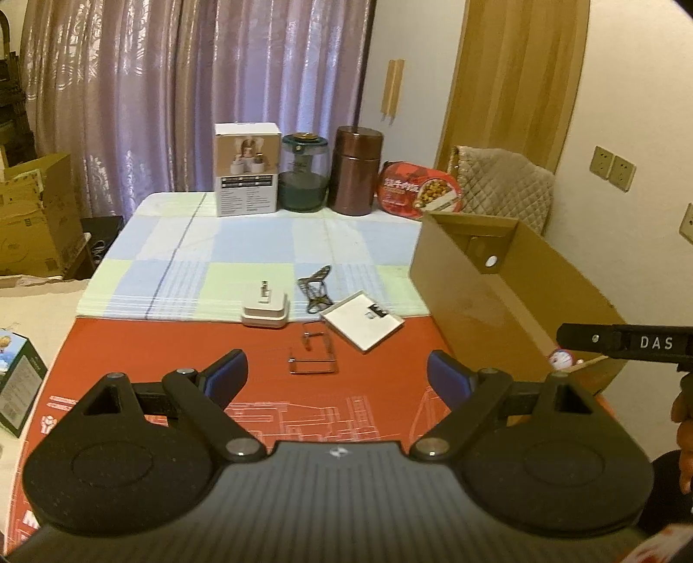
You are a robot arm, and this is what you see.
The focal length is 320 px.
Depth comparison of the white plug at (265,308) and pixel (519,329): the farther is the white plug at (265,308).
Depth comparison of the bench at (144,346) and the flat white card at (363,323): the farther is the flat white card.
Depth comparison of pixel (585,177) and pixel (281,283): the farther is pixel (585,177).
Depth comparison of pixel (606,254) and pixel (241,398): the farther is pixel (606,254).
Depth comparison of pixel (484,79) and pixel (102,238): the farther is pixel (102,238).
